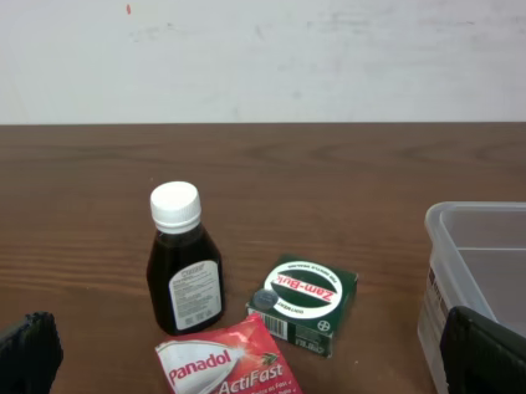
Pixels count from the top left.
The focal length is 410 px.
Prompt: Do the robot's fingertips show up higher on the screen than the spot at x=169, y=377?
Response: Yes.

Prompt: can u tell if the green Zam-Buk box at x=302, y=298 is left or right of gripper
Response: Right.

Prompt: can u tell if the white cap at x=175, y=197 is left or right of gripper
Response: Left.

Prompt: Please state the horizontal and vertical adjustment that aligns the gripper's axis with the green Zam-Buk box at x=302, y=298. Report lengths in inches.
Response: Right by 1.7 in, then down by 4.8 in.

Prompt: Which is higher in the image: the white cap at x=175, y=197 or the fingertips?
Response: The white cap at x=175, y=197.

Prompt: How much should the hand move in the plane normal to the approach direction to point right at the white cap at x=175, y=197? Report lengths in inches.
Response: Left by 1.6 in, then down by 1.7 in.

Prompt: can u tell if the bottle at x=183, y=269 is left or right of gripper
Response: Left.

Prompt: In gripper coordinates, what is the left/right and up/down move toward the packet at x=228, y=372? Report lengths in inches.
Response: Left by 0.3 in, then down by 4.8 in.

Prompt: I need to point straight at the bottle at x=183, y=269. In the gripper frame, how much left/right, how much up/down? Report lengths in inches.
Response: Left by 1.4 in, then down by 3.5 in.

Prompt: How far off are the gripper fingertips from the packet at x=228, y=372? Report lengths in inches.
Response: 5.9 in.

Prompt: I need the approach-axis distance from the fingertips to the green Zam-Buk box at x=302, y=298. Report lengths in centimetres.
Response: 14.9 cm.

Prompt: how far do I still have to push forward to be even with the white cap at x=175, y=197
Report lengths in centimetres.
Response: 14.9 cm.

